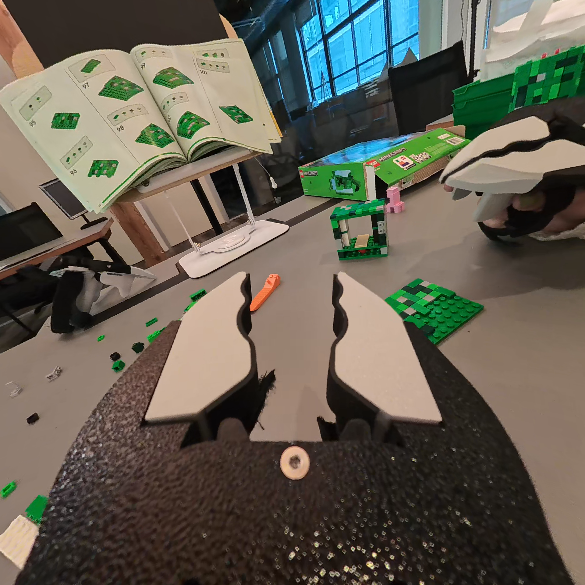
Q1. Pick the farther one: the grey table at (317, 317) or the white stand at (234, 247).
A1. The white stand lies farther out.

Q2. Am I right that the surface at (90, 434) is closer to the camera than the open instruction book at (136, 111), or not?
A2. Yes

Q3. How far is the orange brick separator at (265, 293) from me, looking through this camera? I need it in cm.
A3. 32.2 centimeters, roughly.

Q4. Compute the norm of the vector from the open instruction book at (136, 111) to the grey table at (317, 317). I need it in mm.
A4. The distance is about 399 millimeters.

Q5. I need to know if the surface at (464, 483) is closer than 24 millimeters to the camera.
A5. No

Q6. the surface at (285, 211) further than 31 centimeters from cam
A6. Yes

